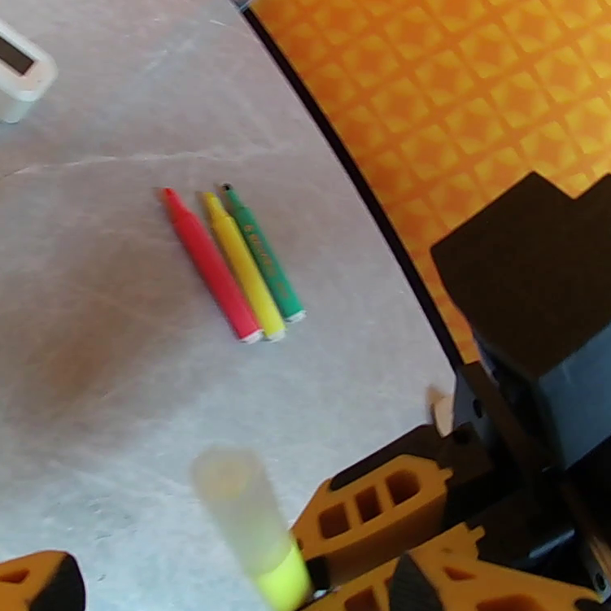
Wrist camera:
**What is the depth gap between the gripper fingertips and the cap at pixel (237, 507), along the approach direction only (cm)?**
Around 1.7 centimeters forward.

